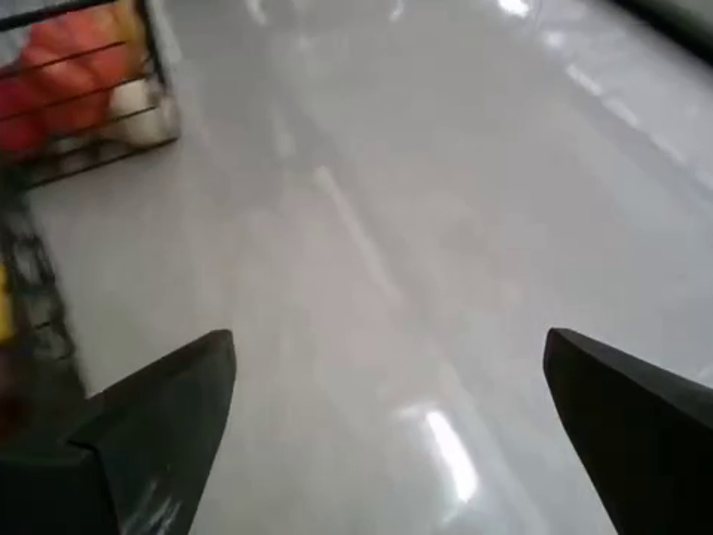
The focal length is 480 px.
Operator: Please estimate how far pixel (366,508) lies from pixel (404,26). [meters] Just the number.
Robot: 0.434
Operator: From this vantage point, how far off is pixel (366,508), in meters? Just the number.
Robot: 0.229
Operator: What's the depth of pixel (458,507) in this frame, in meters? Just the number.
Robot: 0.227
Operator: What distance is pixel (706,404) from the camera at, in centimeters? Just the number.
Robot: 7.0
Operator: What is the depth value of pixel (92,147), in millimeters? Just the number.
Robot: 386
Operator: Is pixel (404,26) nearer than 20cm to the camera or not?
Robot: No.
